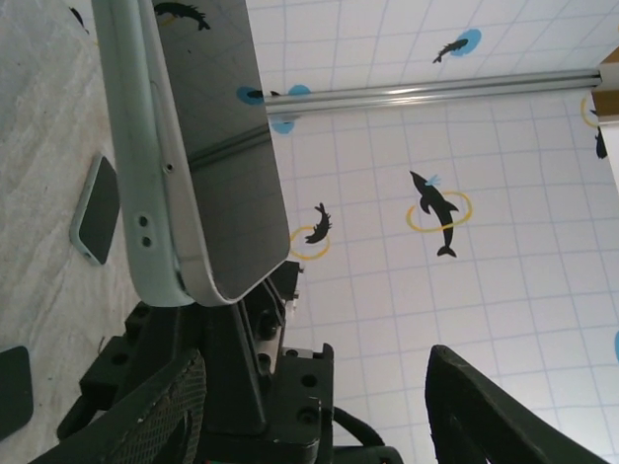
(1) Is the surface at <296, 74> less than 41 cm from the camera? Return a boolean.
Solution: False
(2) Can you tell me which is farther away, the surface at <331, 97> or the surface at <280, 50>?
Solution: The surface at <331, 97>.
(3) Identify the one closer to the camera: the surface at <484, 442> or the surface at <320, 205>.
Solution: The surface at <484, 442>.
